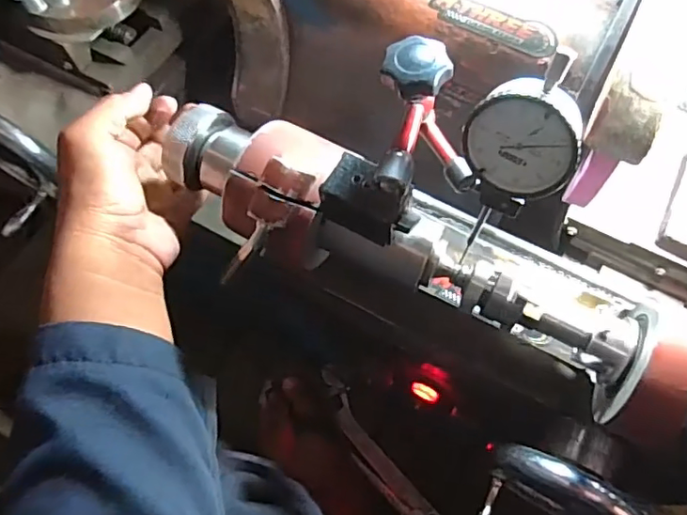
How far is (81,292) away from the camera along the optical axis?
33.9 centimetres

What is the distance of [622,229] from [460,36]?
21.8 centimetres

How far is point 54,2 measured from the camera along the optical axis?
49.4cm

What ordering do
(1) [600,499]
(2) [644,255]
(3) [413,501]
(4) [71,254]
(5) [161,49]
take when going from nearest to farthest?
1. (4) [71,254]
2. (1) [600,499]
3. (2) [644,255]
4. (5) [161,49]
5. (3) [413,501]

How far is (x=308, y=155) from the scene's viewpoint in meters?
0.354

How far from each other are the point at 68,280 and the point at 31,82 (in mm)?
336

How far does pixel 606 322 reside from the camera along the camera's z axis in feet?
1.186

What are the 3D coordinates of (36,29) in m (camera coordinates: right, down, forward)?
(-0.270, -0.204, 0.509)

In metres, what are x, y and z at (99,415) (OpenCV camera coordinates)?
(-0.121, 0.078, 0.304)

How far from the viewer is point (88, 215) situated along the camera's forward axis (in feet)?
1.124

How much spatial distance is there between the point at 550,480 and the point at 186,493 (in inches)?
9.99

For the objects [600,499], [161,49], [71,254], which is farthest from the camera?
[161,49]

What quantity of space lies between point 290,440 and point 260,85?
1.695 ft

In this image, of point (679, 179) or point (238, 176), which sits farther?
point (679, 179)

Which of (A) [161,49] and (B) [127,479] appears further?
(A) [161,49]

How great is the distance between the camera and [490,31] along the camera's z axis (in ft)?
1.230

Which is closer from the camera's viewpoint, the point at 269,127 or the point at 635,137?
the point at 635,137

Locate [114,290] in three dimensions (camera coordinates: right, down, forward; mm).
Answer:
(-134, 18, 349)

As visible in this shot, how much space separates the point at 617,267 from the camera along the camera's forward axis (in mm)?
483

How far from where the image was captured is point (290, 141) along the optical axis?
35.6cm

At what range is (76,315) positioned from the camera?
0.337 m

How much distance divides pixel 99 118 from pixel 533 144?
0.265 m

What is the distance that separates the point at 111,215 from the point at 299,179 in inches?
4.59
